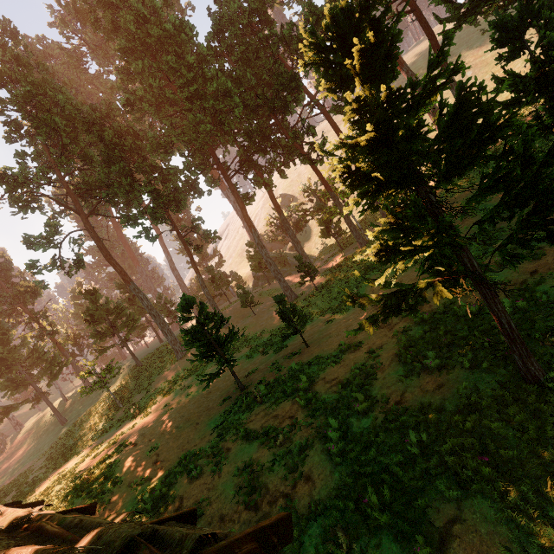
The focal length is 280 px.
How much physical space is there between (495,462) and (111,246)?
60407mm

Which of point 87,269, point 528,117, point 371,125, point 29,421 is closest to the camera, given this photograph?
point 371,125

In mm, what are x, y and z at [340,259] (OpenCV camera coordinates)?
(6647, -1854, 28938)

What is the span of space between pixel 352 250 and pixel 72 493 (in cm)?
2720

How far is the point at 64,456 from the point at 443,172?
107 ft

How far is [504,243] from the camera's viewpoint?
5.39 metres

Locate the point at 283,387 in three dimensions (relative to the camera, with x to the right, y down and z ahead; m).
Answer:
(0.31, 5.21, 13.07)

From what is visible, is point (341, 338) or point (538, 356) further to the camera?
point (341, 338)

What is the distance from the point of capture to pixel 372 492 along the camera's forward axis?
6.29 metres

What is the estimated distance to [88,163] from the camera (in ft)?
89.4

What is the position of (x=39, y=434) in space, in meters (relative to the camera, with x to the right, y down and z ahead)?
(-29.14, 19.37, 33.97)

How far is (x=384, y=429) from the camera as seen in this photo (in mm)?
7484

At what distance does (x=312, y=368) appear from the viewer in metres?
13.2

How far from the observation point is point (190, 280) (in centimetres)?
6391

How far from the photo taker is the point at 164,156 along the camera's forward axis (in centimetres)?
2236

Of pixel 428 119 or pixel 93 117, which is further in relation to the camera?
pixel 428 119

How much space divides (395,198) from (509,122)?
2.22 m

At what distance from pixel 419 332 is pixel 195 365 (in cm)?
2016

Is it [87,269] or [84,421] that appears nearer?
[84,421]

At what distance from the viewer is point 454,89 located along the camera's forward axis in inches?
969

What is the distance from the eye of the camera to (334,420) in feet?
26.9

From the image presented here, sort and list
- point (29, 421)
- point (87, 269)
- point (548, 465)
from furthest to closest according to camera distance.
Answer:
point (87, 269) > point (29, 421) > point (548, 465)

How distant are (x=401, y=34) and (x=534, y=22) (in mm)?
10362
